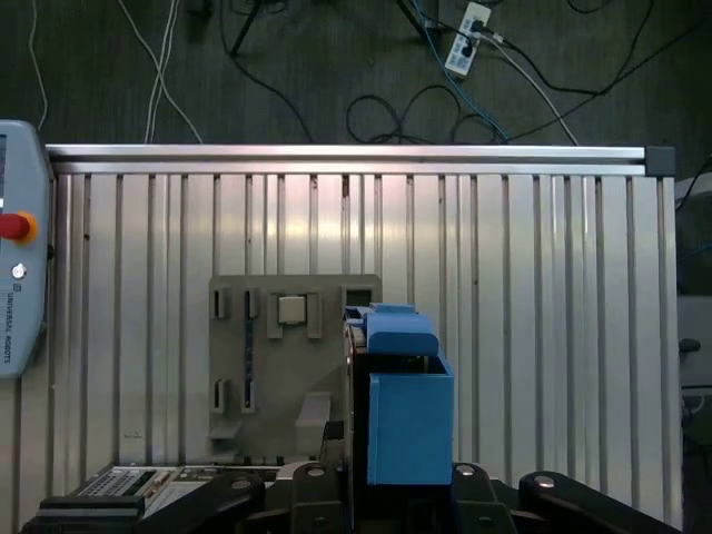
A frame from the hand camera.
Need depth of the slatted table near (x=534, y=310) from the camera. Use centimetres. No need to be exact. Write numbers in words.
Fifty-five centimetres.
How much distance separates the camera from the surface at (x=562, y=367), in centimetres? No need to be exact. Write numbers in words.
Fifty-five centimetres.
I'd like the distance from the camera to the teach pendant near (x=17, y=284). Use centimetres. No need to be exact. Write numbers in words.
Fifty centimetres.
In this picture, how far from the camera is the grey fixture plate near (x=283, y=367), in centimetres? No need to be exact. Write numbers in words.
Fifty-three centimetres.
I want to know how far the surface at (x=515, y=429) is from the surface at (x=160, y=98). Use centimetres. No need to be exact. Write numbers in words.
One hundred forty centimetres.
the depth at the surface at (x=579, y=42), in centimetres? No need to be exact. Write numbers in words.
One hundred forty-one centimetres.
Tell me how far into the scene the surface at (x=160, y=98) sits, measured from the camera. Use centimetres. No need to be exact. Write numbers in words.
One hundred forty centimetres.
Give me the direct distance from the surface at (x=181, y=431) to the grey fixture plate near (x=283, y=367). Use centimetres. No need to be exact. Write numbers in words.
Fifteen centimetres.
